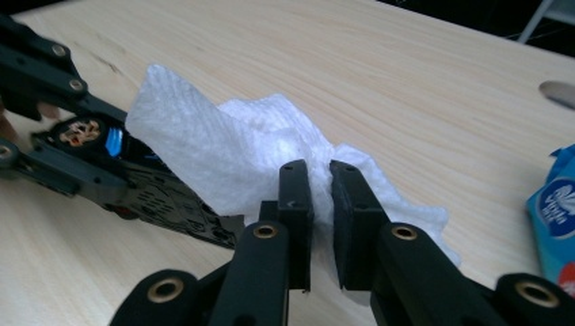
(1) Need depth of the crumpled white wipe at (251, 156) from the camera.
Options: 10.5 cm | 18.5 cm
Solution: 10.5 cm
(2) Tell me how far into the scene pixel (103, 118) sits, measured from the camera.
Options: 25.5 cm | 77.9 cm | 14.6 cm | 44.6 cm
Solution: 14.6 cm
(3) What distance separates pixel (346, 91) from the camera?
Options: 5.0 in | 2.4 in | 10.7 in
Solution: 10.7 in
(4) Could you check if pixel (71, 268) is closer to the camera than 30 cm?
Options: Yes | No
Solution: Yes
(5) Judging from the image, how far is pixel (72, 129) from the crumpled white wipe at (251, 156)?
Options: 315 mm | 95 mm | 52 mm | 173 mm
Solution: 95 mm
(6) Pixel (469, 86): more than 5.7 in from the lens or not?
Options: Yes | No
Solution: Yes
